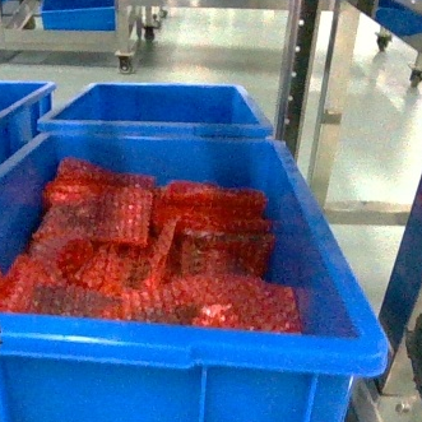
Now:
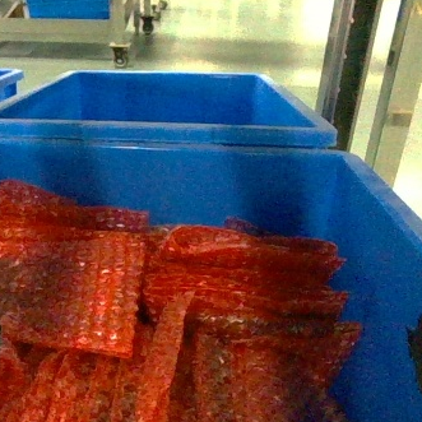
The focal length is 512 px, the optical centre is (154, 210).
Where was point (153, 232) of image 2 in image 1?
[157, 189]
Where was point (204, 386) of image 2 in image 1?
[186, 264]
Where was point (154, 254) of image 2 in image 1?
[158, 200]
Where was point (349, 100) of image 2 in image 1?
[297, 104]
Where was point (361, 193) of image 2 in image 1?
[279, 162]
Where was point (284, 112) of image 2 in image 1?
[248, 114]
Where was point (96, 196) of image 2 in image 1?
[121, 168]
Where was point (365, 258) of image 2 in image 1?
[277, 198]
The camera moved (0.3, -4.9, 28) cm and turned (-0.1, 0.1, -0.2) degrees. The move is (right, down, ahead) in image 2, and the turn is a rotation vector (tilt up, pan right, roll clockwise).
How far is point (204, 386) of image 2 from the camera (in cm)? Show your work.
Same point in image 1: (186, 264)
Lens distortion: small
Without the rotation = (186, 264) rotated by (0.1, -0.1, 0.2) degrees = (185, 263)
Disparity in y = 263 − 386 = -123 px
Pixels from centre = 263 − 210 = 53 px
Depth = (focal length × move down − pixels from centre × move ahead) / disparity = (512 × (-4.9) − 53 × 28) / (-123) = (-2508.8 − 1484) / (-123) = -3992.8 / (-123) = 32.5 cm
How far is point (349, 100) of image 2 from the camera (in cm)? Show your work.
Same point in image 1: (297, 104)
Lens distortion: small
Without the rotation = (297, 104) rotated by (0.1, -0.1, 0.2) degrees = (296, 104)
Disparity in x = 296 − 349 = -53 px
Pixels from centre = 296 − 154 = 142 px
Depth = (focal length × move right − pixels from centre × move ahead) / disparity = (512 × 0.3 − 142 × 28) / (-53) = (153.6 − 3976) / (-53) = -3822.4 / (-53) = 72.1 cm
